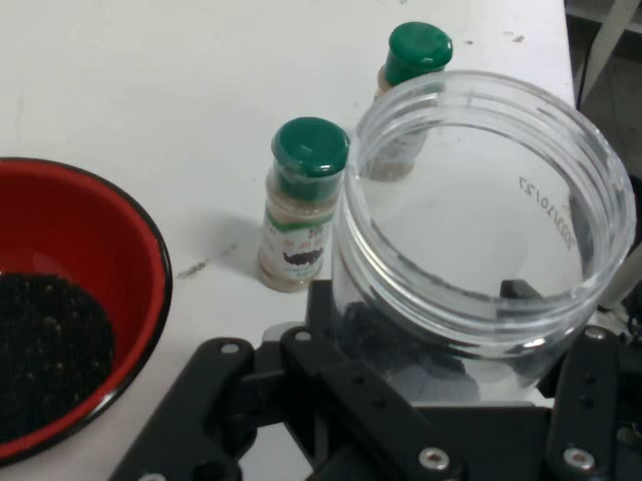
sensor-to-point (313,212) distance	29.3 cm
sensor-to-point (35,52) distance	43.5 cm
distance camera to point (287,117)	43.1 cm
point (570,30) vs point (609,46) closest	point (609,46)
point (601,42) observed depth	116.9 cm
